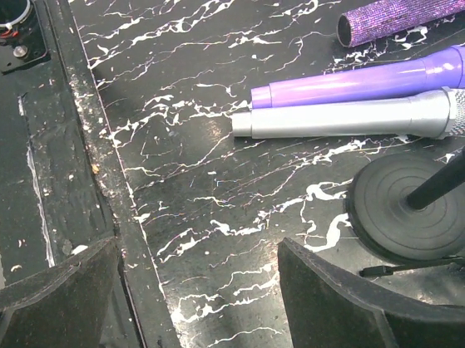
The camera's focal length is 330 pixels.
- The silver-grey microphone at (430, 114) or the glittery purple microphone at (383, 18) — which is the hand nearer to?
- the silver-grey microphone
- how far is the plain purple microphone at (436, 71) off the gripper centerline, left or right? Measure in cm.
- 23.4cm right
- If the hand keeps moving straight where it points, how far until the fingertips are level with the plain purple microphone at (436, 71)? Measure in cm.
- 22.3cm
